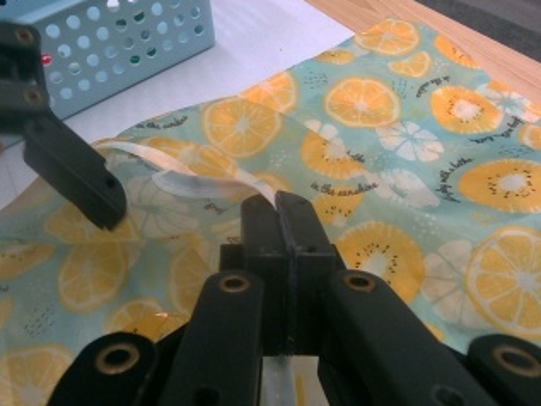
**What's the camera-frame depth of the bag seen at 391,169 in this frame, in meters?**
0.231 m

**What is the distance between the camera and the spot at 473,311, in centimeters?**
18.5 cm

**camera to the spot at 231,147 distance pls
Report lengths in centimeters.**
23.8 cm

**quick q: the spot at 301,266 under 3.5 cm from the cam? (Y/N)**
N

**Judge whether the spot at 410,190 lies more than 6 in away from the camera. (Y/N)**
Y

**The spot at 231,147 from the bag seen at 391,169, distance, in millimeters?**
100 mm

